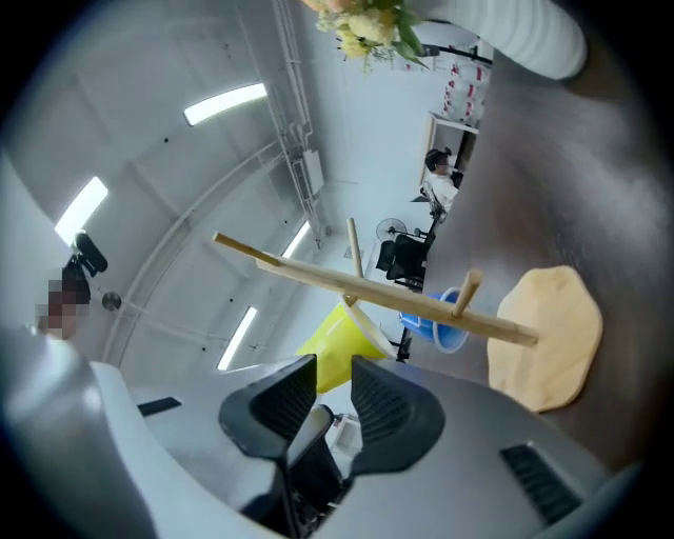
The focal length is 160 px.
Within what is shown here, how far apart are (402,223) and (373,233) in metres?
1.075

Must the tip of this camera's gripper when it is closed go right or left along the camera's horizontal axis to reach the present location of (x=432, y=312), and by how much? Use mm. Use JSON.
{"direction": "right", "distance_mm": 89}

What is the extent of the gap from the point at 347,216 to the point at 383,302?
4585 mm

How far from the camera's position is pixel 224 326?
2608 mm

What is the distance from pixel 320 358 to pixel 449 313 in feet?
0.377

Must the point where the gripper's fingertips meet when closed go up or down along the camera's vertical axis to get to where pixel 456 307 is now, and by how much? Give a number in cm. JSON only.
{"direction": "up", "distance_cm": 2.9}

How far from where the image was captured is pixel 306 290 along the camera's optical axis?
13.608 feet

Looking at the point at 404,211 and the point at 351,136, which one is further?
the point at 404,211

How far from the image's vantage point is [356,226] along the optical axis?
454.9 cm

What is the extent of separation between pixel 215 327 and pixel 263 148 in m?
3.357

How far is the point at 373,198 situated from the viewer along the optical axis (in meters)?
3.519

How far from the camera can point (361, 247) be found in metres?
4.622

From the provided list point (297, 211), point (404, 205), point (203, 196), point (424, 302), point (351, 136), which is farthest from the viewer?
point (297, 211)

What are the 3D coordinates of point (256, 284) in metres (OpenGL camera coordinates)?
(-1.583, -0.136, -2.946)

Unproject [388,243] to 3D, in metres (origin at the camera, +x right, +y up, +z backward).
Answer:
(0.518, 0.345, -1.545)

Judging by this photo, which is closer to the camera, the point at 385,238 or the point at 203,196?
the point at 203,196

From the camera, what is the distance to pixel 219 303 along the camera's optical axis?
97.73 inches

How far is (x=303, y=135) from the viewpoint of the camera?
232.6 centimetres

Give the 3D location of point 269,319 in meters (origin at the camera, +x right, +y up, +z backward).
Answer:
(-1.600, -0.987, -3.543)

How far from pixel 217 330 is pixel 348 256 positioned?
3644mm

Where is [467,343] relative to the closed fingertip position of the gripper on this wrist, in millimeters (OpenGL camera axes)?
(252, -71, -131)

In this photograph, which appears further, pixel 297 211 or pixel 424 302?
pixel 297 211

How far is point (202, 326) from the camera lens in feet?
7.284

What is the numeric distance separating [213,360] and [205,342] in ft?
1.383

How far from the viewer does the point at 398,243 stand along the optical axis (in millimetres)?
1509

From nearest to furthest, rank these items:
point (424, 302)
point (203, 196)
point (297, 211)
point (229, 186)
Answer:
point (424, 302) < point (203, 196) < point (229, 186) < point (297, 211)

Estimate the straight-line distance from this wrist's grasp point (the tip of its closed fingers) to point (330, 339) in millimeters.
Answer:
19
